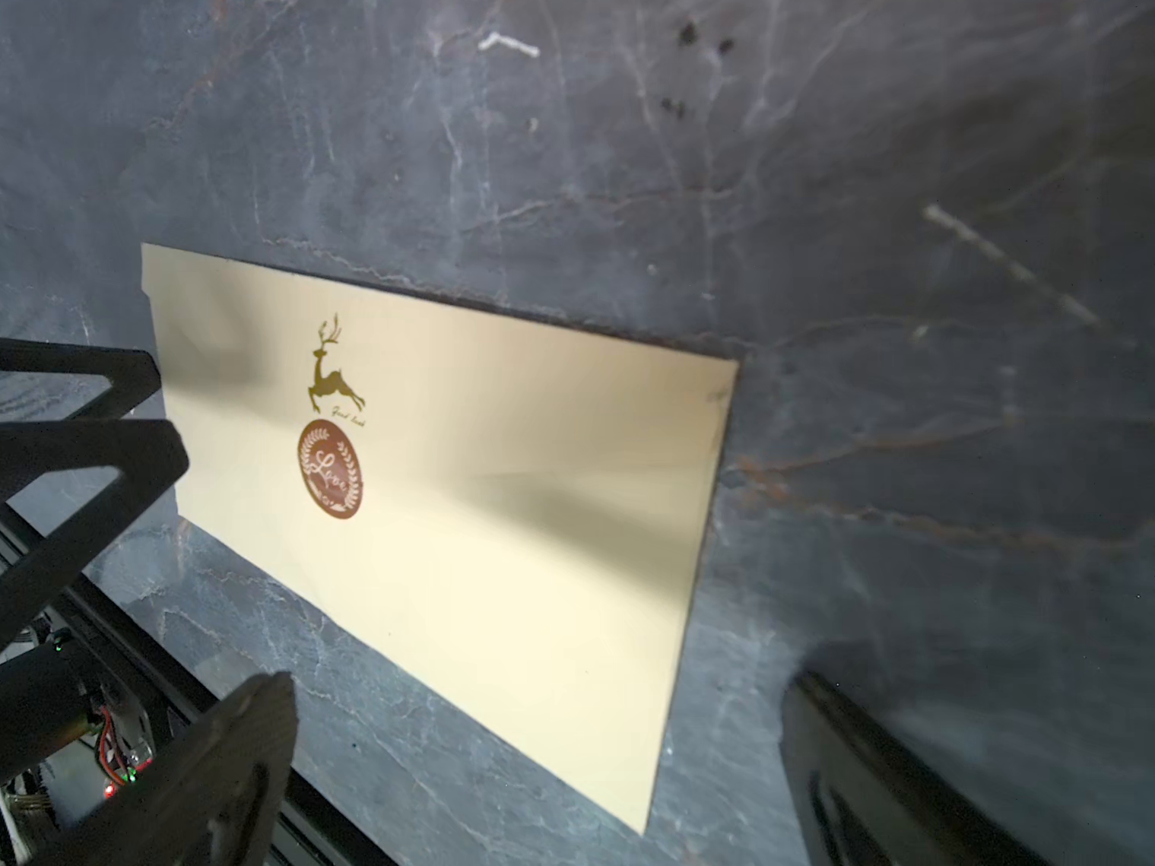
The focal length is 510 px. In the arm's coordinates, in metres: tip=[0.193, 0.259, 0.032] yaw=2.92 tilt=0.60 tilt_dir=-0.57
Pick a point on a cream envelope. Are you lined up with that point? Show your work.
Cream envelope: at (477, 506)
Going straight down, the gripper lands at: (604, 618)
Error right in the image ≈ -0.037 m
Error up in the image ≈ 0.017 m
Image right, in the arm's axes = (cos(yaw), sin(yaw)) = (cos(2.92), sin(2.92)) = (-0.976, 0.220)
Image up, in the arm's axes = (-sin(yaw), cos(yaw)) = (-0.220, -0.976)
Move = error right * image right + error up * image up = -0.037 * (-0.976, 0.220) + 0.017 * (-0.220, -0.976) = (0.032, -0.025) m
Target = tip + move = (0.193, 0.259) + (0.032, -0.025) = (0.225, 0.234) m
Length of the move = sqrt(0.032^2 + (-0.025)^2) = 0.041 m
Lined up (within 0.02 m)? 0.041 >= 0.02, so no
